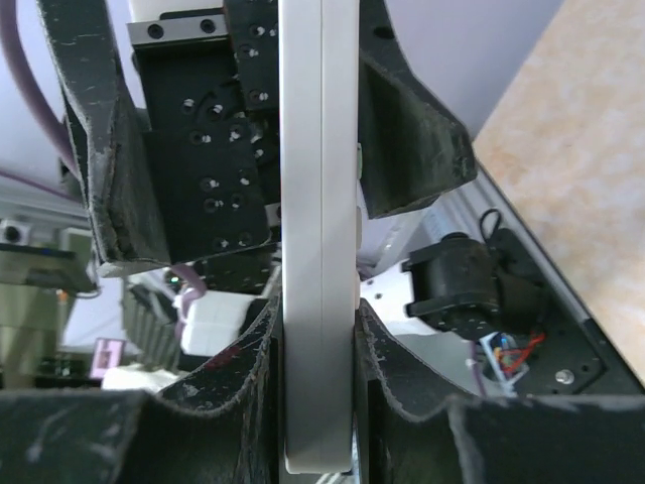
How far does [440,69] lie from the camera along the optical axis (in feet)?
1.94

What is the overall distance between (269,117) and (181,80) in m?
0.04

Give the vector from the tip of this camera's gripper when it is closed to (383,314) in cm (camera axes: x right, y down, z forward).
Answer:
(5.9, 4.8, 26.9)

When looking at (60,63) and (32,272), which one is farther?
(32,272)

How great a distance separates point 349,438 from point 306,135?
0.253 feet

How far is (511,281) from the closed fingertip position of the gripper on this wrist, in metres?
0.34

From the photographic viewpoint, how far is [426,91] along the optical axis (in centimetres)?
11.6

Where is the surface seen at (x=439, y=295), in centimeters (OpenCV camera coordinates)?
(10.6, 4.8, 38.8)

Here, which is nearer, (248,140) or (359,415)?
(359,415)

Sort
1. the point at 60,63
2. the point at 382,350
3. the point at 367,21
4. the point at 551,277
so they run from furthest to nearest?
the point at 551,277, the point at 367,21, the point at 60,63, the point at 382,350

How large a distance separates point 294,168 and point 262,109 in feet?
0.24

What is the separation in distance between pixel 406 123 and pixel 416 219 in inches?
23.83

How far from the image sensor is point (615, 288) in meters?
0.38

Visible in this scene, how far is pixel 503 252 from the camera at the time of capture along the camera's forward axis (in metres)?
0.51

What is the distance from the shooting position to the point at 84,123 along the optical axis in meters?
0.11

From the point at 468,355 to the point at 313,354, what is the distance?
1.567ft

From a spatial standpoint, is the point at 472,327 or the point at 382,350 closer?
the point at 382,350

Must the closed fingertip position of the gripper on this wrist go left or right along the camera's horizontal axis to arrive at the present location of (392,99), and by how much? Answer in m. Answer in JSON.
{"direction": "right", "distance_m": 0.020}

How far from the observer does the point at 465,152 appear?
0.323 ft

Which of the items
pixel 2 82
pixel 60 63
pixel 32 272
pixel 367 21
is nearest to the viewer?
pixel 60 63

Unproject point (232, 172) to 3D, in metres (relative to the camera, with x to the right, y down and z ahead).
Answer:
(-0.034, -0.026, 0.167)

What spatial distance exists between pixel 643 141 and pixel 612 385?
0.716 feet

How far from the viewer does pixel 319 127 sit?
0.11 meters

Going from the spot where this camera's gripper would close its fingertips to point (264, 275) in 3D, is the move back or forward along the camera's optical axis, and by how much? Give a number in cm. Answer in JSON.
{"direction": "forward", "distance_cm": 15.9}

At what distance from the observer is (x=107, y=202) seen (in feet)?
0.27

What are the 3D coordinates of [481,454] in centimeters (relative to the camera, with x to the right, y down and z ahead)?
(1.2, 1.6, 3.2)

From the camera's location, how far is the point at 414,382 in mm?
77
